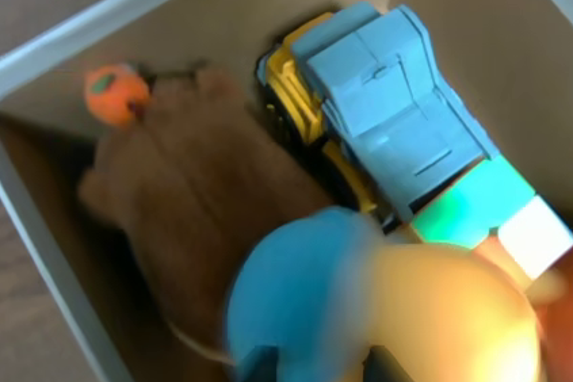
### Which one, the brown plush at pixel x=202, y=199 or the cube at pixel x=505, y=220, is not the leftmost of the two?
The cube

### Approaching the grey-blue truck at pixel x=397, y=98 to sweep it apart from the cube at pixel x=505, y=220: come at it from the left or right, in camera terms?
Right

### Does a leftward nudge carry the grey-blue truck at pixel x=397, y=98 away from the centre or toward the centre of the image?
Toward the centre

